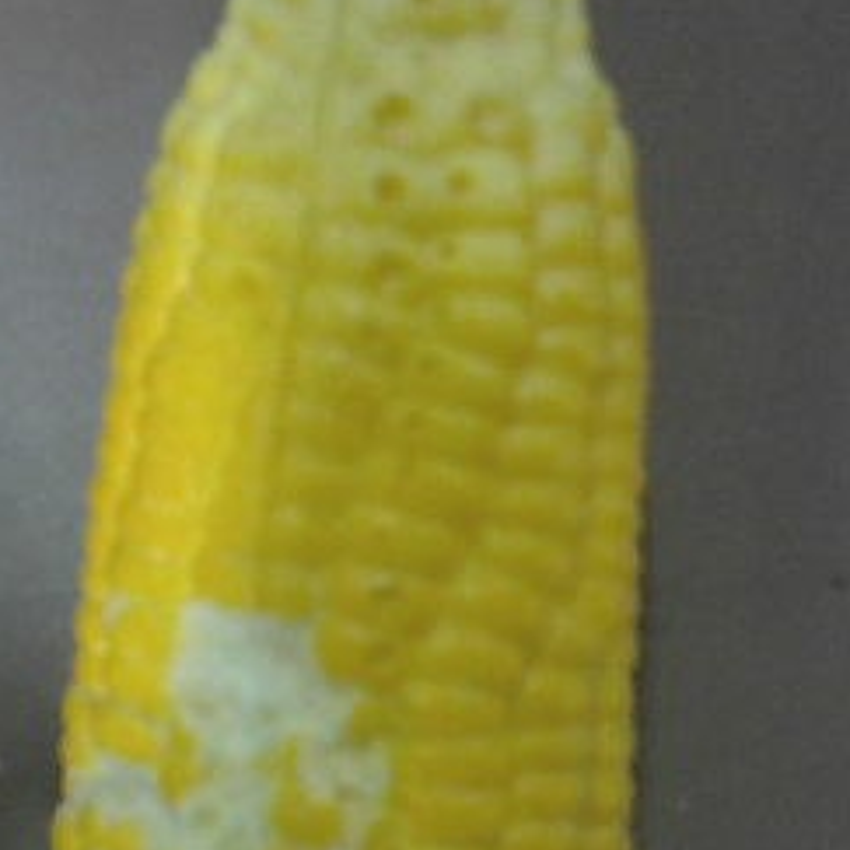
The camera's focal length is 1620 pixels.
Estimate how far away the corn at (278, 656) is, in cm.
12.8
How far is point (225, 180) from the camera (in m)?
0.119
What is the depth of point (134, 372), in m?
0.127
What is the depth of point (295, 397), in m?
0.117
